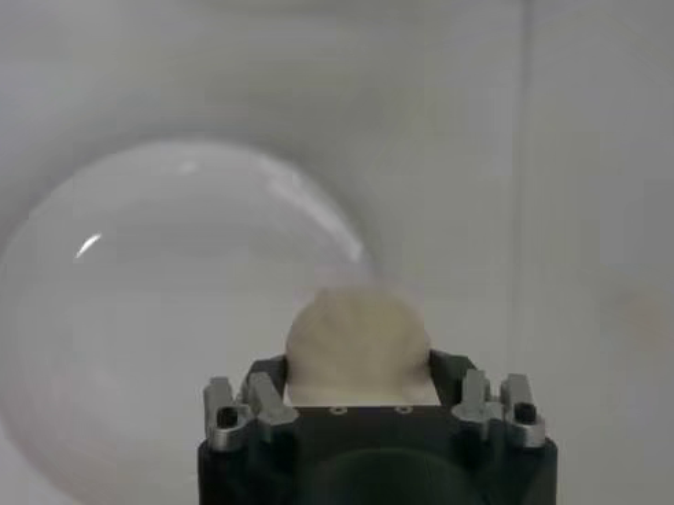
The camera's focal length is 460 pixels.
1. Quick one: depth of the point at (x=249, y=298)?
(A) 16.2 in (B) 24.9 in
(A) 16.2 in
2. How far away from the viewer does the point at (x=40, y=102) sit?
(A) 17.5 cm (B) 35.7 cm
(B) 35.7 cm
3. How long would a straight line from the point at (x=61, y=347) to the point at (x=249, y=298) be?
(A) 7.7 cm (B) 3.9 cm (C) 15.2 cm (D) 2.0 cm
(C) 15.2 cm
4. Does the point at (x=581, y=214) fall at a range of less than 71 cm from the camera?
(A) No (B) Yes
(B) Yes
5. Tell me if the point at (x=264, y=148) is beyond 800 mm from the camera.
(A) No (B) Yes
(A) No
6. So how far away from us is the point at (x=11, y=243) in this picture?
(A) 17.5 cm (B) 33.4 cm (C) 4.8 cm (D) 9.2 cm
(B) 33.4 cm
